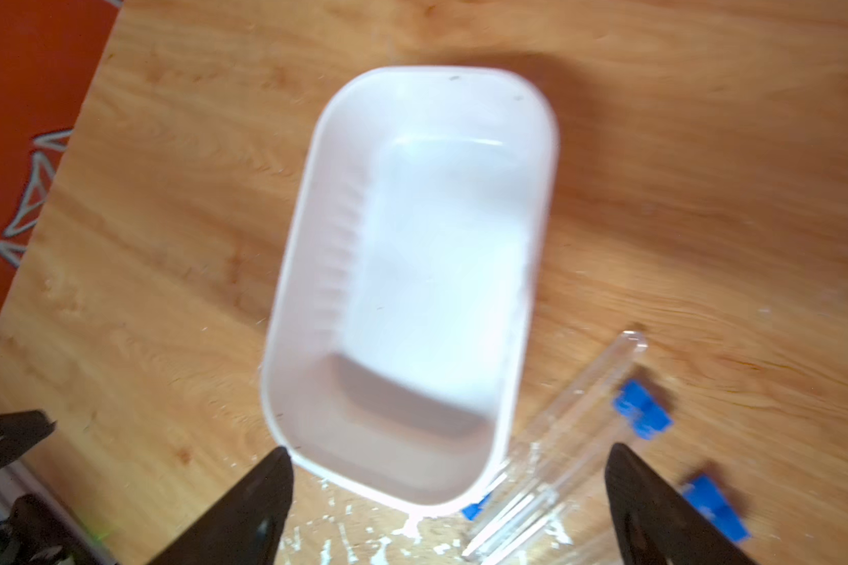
Do I correct left or right to get aligned with the white plastic tray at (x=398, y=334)?
My answer: left.
how far till the fingertips are even with the white plastic tray
16.2 cm from the fingertips.
